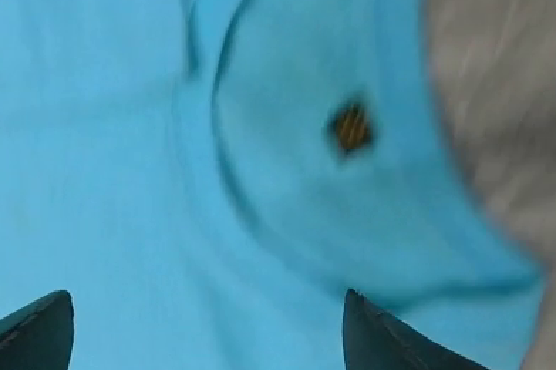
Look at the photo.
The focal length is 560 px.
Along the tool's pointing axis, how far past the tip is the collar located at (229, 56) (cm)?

10.0 cm.

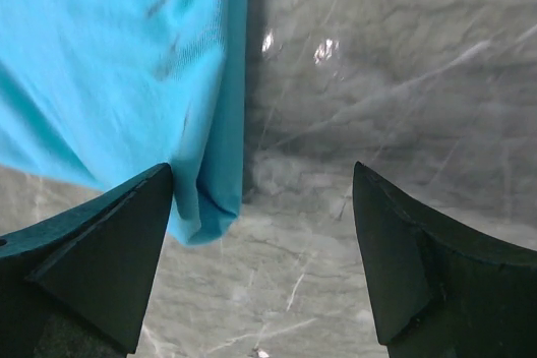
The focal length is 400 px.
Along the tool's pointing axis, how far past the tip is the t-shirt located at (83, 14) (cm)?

4.2 cm.

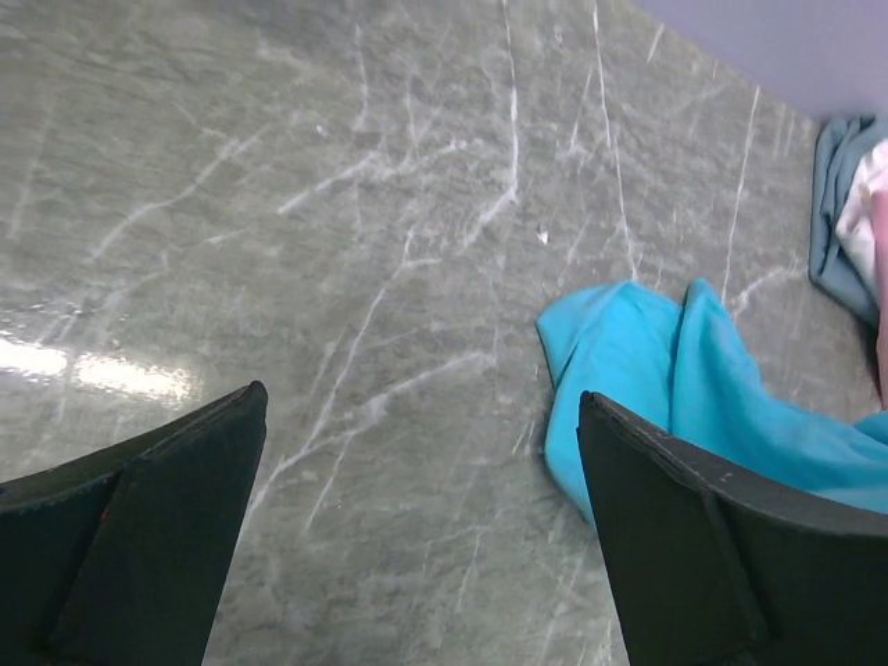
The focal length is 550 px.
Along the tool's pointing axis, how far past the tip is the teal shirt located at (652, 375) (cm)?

16.9 cm.

